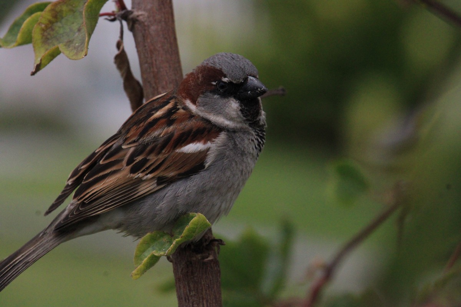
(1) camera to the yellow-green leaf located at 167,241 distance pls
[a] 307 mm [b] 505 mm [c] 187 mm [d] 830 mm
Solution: [a] 307 mm
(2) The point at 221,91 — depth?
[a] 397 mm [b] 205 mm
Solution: [a] 397 mm
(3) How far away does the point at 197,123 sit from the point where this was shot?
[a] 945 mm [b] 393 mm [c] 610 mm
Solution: [b] 393 mm
